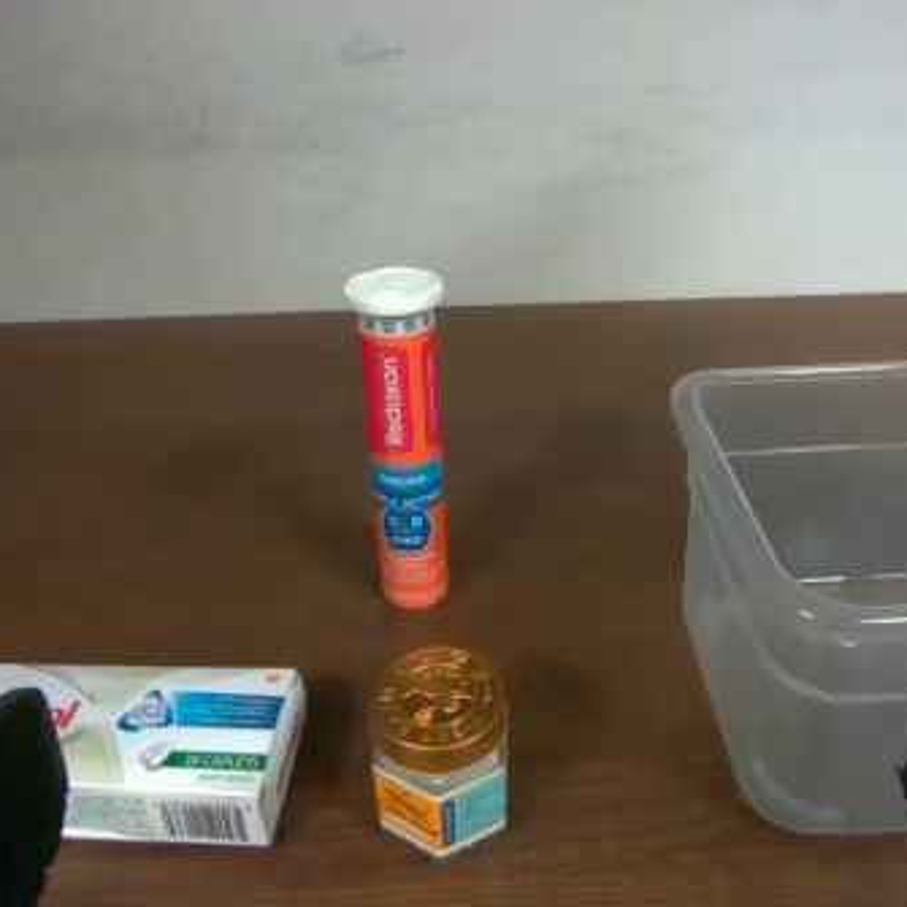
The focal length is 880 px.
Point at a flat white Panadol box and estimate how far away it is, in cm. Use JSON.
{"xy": [128, 751], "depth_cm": 26.2}
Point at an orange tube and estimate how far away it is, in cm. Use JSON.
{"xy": [402, 448], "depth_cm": 31.7}
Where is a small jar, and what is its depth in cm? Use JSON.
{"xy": [442, 743], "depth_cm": 24.0}
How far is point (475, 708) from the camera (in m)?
0.247
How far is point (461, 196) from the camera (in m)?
0.590
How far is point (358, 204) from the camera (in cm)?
58.8
